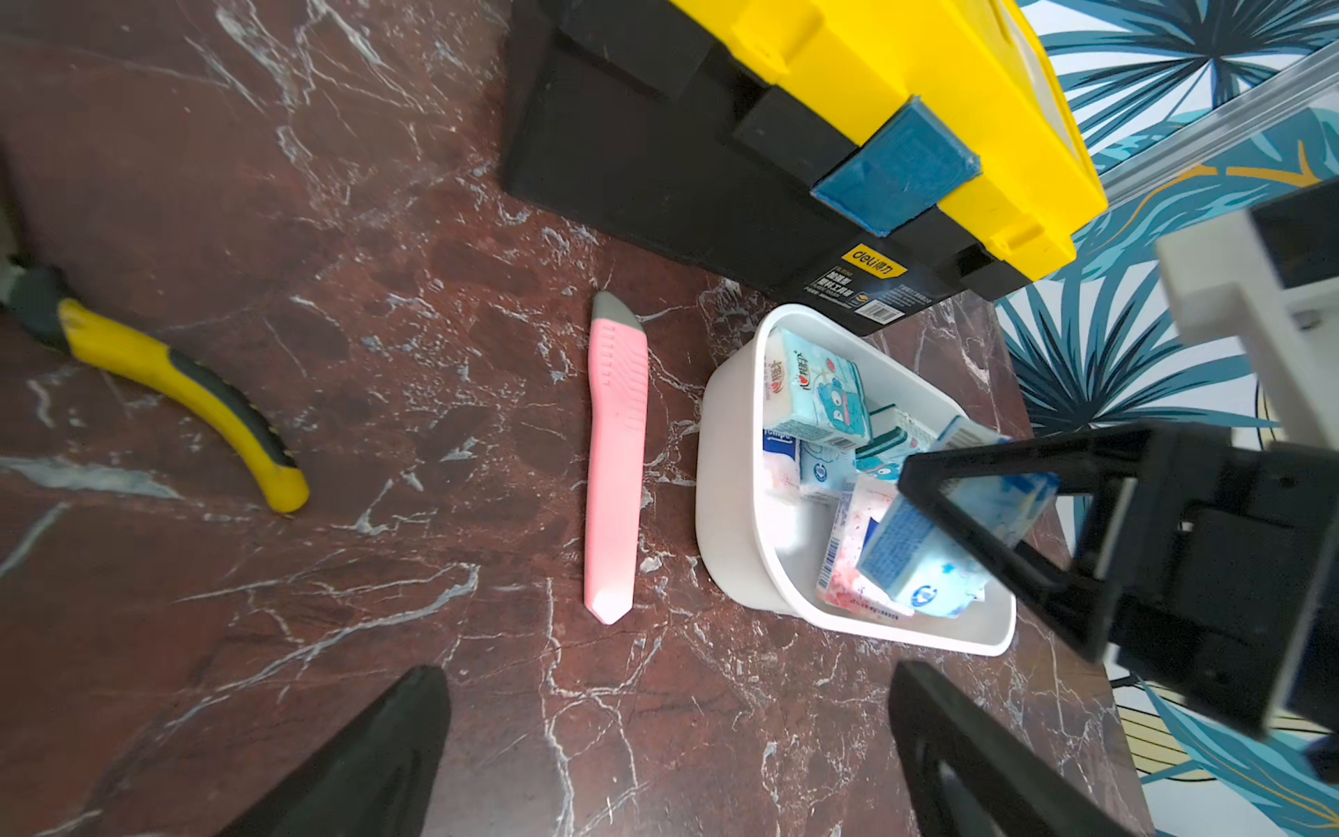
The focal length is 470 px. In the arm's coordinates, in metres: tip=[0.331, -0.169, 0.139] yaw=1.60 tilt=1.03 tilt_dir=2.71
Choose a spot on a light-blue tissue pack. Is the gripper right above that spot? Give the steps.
Light-blue tissue pack: pixel (936, 558)
Going straight down, the gripper lands at: (484, 658)
Offset right in the picture ≈ 0.164 m
Offset up in the picture ≈ 0.036 m
Picture right, in the arm's axes = (cos(yaw), sin(yaw)) = (cos(1.60), sin(1.60)) = (-0.029, 1.000)
Picture up, in the arm's axes = (-sin(yaw), cos(yaw)) = (-1.000, -0.029)
Move = offset right × picture right + offset up × picture up = 0.164 × (-0.029, 1.000) + 0.036 × (-1.000, -0.029) = (-0.041, 0.163) m
Goal = tip + move = (0.331, -0.169) + (-0.041, 0.163) = (0.290, -0.006) m
Length of the move = √((-0.041)² + 0.163²) = 0.168 m
Lined up (within 0.02 m)? 0.168 ≥ 0.02, so no
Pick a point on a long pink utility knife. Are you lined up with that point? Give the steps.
Long pink utility knife: pixel (611, 464)
Going straight down, the gripper lands at: (484, 658)
Offset right in the picture ≈ 0.046 m
Offset up in the picture ≈ 0.080 m
Picture right, in the arm's axes = (cos(yaw), sin(yaw)) = (cos(1.60), sin(1.60)) = (-0.029, 1.000)
Picture up, in the arm's axes = (-sin(yaw), cos(yaw)) = (-1.000, -0.029)
Move = offset right × picture right + offset up × picture up = 0.046 × (-0.029, 1.000) + 0.080 × (-1.000, -0.029) = (-0.081, 0.044) m
Goal = tip + move = (0.331, -0.169) + (-0.081, 0.044) = (0.250, -0.125) m
Length of the move = √((-0.081)² + 0.044²) = 0.092 m
Lined up (within 0.02 m)? 0.092 ≥ 0.02, so no
